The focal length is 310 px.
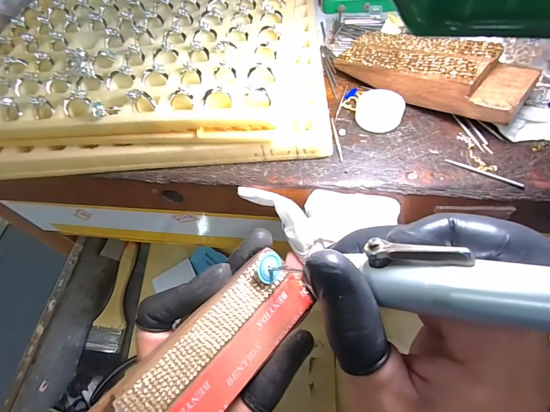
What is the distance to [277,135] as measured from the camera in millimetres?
198

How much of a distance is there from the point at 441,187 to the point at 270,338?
0.445ft

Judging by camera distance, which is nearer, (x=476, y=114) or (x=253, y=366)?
(x=253, y=366)

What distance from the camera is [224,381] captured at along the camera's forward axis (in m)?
0.161

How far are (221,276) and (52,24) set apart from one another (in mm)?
274

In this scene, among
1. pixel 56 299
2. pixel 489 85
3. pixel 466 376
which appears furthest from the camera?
pixel 56 299

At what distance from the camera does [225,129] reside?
19.8 centimetres

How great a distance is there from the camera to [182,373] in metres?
0.157

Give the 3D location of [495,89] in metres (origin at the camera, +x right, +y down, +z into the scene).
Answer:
(0.138, -0.073, 0.184)

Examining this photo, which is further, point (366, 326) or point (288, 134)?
point (288, 134)

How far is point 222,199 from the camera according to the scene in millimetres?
222

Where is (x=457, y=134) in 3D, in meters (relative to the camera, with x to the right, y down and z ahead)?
(0.124, -0.049, 0.201)

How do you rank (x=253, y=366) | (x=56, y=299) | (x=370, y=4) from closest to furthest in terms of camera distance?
1. (x=253, y=366)
2. (x=370, y=4)
3. (x=56, y=299)

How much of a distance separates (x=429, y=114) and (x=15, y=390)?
0.482 meters

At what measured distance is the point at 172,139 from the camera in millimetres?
204

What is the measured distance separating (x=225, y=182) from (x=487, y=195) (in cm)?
16.4

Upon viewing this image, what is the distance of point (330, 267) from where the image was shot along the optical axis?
0.112 meters

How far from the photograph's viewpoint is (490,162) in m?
0.187

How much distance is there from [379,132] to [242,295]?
143 millimetres

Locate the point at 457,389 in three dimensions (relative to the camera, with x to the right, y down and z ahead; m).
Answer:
(0.062, 0.063, 0.105)

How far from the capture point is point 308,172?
0.665 ft

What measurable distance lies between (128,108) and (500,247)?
0.217m
